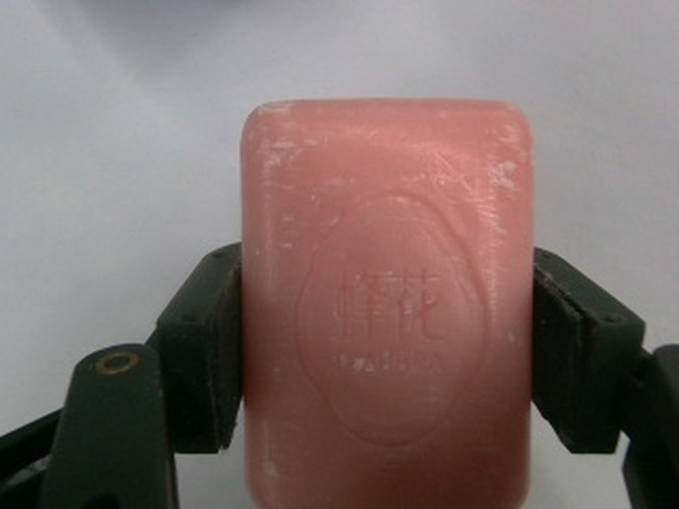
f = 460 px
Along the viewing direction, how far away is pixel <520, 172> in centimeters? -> 7.8
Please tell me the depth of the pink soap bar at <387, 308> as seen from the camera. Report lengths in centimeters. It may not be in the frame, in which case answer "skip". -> 7.7
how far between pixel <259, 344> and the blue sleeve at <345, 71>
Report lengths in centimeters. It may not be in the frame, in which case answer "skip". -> skip
